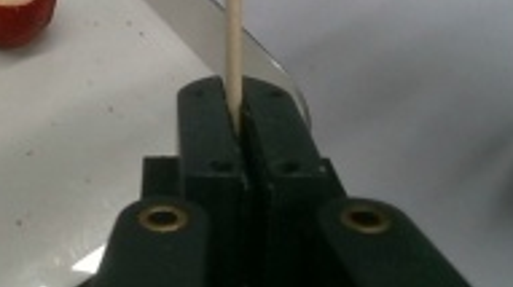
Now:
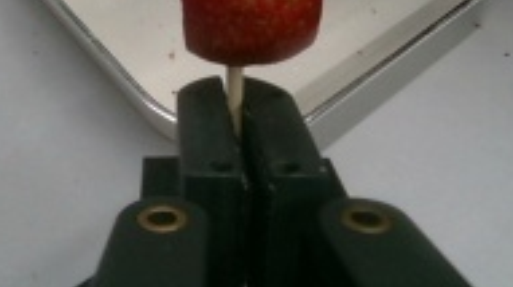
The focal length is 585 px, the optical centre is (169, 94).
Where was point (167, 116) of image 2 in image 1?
out of view
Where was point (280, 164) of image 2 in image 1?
on the gripper
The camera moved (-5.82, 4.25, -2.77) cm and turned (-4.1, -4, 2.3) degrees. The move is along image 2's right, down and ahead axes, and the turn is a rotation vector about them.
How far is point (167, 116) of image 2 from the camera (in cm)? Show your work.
Match in image 1: out of view, so can't triangulate
Depth ≈ 13.4 cm
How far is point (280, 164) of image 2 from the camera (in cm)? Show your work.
Match in image 1: it moves with the camera, so can't triangulate
Depth ≈ 7.6 cm
